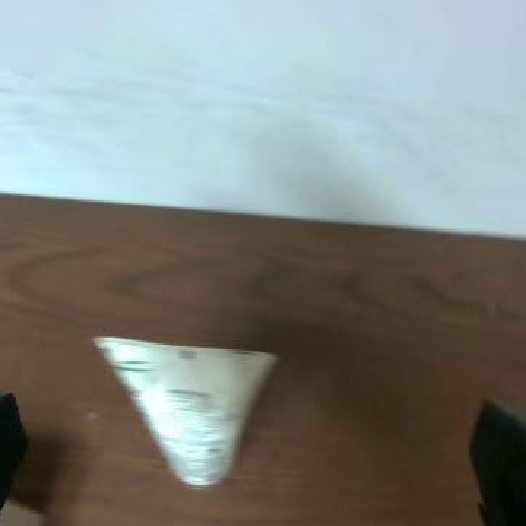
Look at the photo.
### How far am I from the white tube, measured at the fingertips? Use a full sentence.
The separation between the fingertips and the white tube measures 13.3 cm.

